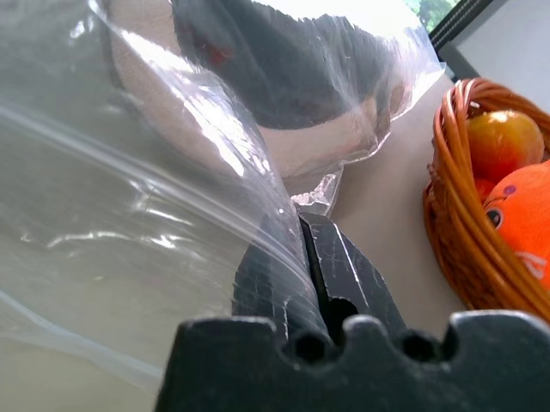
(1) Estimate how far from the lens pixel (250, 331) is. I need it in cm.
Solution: 5.9
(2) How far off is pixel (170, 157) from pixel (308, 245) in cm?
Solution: 10.4
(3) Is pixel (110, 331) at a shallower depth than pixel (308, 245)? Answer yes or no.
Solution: No
